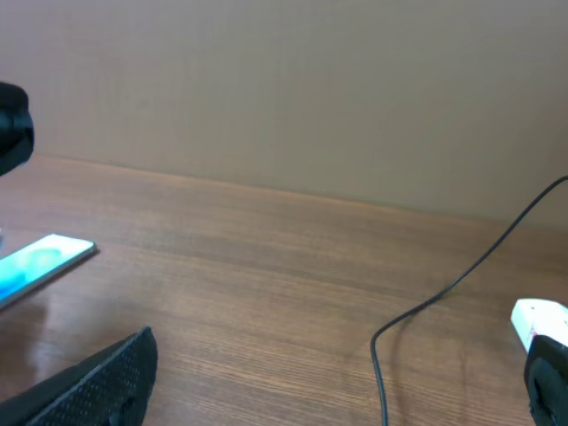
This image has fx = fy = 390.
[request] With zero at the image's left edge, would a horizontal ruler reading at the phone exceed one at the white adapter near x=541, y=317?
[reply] no
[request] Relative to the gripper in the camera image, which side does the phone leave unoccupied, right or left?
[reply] right
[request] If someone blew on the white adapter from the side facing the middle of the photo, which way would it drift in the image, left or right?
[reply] right
